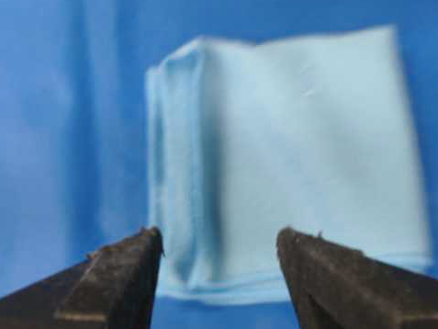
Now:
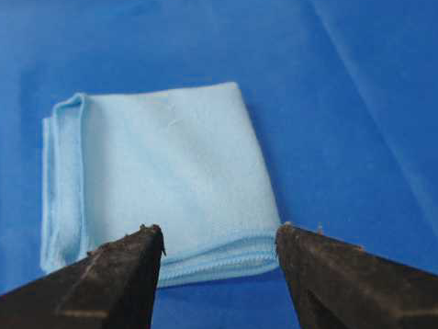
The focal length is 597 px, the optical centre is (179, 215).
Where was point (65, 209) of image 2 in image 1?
[178, 200]
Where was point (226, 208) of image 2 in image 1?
[366, 217]
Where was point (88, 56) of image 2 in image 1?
out of view
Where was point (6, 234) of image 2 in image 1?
[111, 220]
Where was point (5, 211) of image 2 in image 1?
[108, 189]
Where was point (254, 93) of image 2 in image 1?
[407, 35]
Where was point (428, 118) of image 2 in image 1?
out of view
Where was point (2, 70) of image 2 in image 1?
out of view
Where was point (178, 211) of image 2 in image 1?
[309, 215]
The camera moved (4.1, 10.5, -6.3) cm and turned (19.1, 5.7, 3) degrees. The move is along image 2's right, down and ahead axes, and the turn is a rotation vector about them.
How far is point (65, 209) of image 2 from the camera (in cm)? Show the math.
In image 1: (178, 200)
Lens distortion: small
Without the rotation = (178, 200) rotated by (-19.1, -5.7, -3) degrees = (121, 407)
Parallax in y = 407 - 209 = 198 px
Pixels from centre = 407 - 215 = 192 px
Depth = (focal length × move down - pixels from centre × move ahead) / parallax = (597 × 10.5 - 192 × (-6.3)) / 198 = (6268.5 - (-1209.6)) / 198 = 7478.1 / 198 = 37.8 cm
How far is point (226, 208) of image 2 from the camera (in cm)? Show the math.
In image 1: (366, 217)
Lens distortion: small
Without the rotation = (366, 217) rotated by (-19.1, -5.7, -3) degrees = (316, 412)
Parallax in y = 412 - 208 = 204 px
Pixels from centre = 412 - 215 = 197 px
Depth = (focal length × move down - pixels from centre × move ahead) / parallax = (597 × 10.5 - 197 × (-6.3)) / 204 = (6268.5 - (-1241.1)) / 204 = 7509.6 / 204 = 36.8 cm
